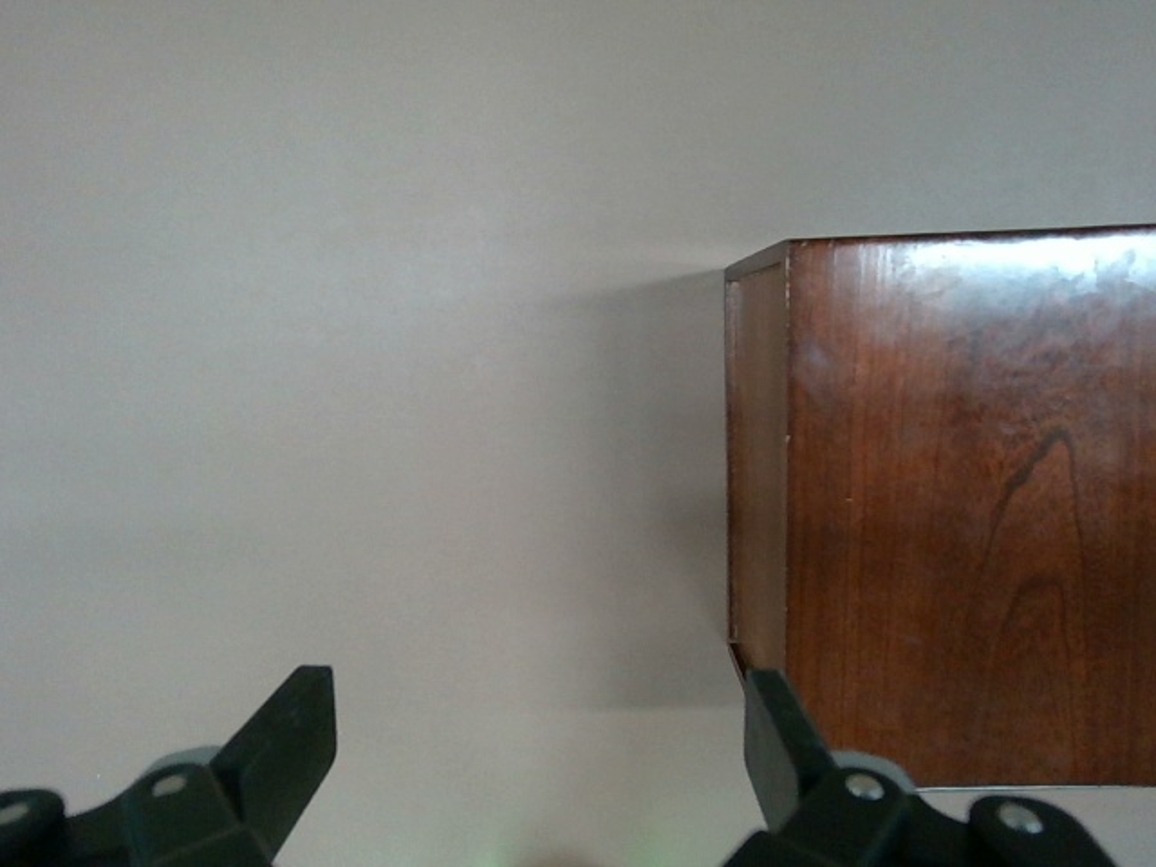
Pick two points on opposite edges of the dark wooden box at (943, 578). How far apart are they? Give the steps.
Physical span: about 33.5 cm
Edges: (940, 237), (945, 782)
Span in the image = sqrt((945 - 940)^2 + (782 - 237)^2) = 545 px
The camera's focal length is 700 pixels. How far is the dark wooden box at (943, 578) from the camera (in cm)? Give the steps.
Distance from the camera = focal length * physical span / span in the image = 700 * 33.5 / 545 = 43.0 cm
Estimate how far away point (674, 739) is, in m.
0.671
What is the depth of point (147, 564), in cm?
66.3
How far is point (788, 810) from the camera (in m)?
0.121
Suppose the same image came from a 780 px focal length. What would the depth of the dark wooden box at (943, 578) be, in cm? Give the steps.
Distance from the camera = focal length * physical span / span in the image = 780 * 33.5 / 545 = 47.9 cm
